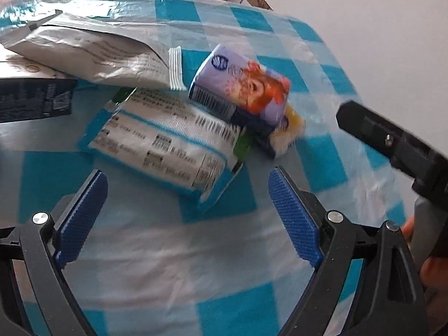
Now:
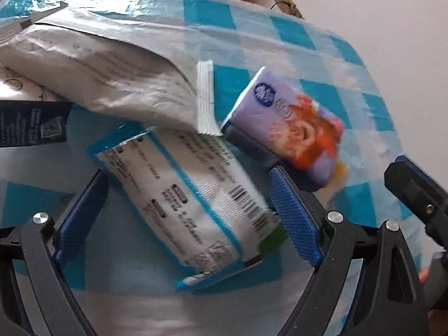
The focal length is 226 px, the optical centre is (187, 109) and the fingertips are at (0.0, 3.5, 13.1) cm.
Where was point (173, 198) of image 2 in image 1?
[162, 143]
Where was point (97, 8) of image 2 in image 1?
[84, 13]
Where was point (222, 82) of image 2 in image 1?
[189, 62]
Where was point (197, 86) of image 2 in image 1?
[169, 63]
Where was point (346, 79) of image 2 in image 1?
[304, 53]
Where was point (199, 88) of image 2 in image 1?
[171, 64]
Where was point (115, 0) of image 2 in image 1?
[98, 6]
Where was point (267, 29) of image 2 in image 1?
[228, 19]
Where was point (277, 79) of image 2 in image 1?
[231, 52]
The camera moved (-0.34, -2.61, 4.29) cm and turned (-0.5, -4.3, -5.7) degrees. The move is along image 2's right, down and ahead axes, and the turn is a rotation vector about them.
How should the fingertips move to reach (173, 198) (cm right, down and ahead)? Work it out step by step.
Match in image 1: (162, 143)
Lens distortion: too large to triangulate
Estimated depth ≈ 9.6 cm
Right of the camera ≈ -0.6 cm
Down from the camera ≈ 4.0 cm
From the fingertips = (right, down, depth) - fingertips = (-0.6, 4.0, 9.6) - (0.0, 3.5, 13.1) = (-0.6, 0.5, -3.5) cm
Would the fingertips close on that exact spot? maybe
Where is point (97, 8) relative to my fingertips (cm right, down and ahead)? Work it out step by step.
Match in image 1: (84, 13)
Lens distortion: too large to triangulate
Estimated depth ≈ 20.5 cm
Right of the camera ≈ -9.4 cm
Down from the camera ≈ -10.6 cm
From the fingertips = (right, down, depth) - fingertips = (-9.4, -10.6, 20.5) - (0.0, 3.5, 13.1) = (-9.4, -14.1, 7.4) cm
Would the fingertips close on that exact spot? no
